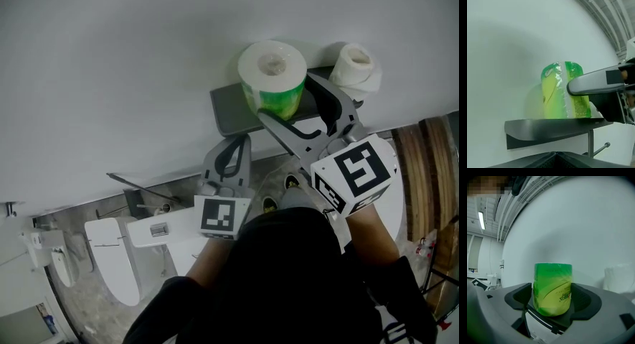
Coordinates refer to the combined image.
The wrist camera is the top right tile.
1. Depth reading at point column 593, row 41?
703 mm from the camera.
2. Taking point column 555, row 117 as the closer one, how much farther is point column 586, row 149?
Point column 586, row 149 is 125 mm farther back.
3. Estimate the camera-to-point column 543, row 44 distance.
Maybe 280 mm.
